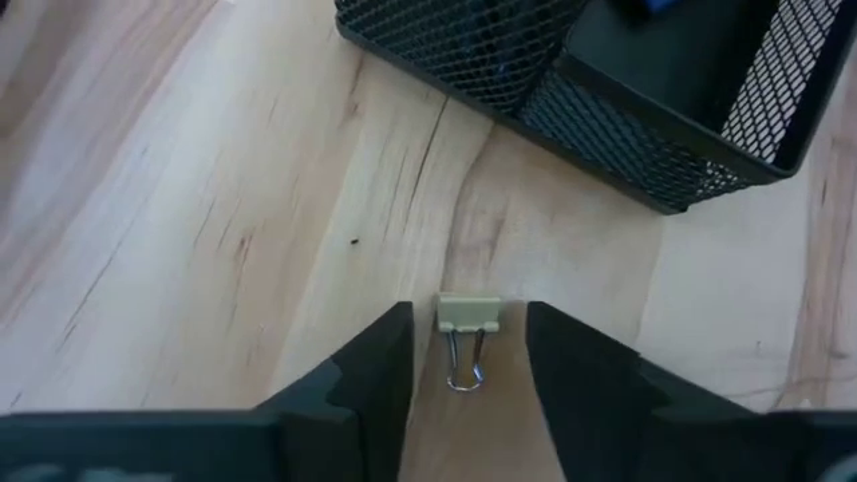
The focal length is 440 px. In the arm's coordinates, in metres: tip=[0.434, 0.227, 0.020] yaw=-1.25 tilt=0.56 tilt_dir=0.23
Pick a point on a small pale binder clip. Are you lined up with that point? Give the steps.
Small pale binder clip: pixel (468, 322)
Spot straight below the gripper: (472, 321)
Error right in the picture ≈ -0.001 m
Error up in the picture ≈ 0.000 m
Picture right, in the arm's axes = (cos(yaw), sin(yaw)) = (cos(-1.25), sin(-1.25)) = (0.315, -0.949)
Picture up, in the arm's axes = (-sin(yaw), cos(yaw)) = (0.949, 0.315)
Move = error right × picture right + error up × picture up = -0.001 × (0.315, -0.949) + 0.000 × (0.949, 0.315) = (0.000, 0.001) m
Goal = tip + move = (0.434, 0.227) + (0.000, 0.001) = (0.434, 0.228) m
Distance to move = √(0.000² + 0.001²) = 0.001 m
Lined up (within 0.02 m)? 0.001 < 0.02, so yes
